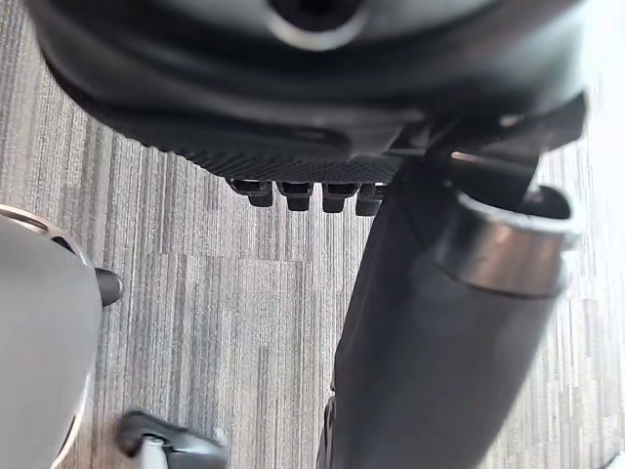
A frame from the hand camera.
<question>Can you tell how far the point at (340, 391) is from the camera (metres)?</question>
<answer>0.071 metres</answer>
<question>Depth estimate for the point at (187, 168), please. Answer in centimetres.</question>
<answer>55.4 centimetres</answer>
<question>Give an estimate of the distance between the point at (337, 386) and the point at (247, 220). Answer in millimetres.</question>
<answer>544 millimetres</answer>
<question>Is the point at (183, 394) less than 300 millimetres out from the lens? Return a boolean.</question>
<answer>false</answer>
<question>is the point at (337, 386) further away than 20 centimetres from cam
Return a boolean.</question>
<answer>false</answer>
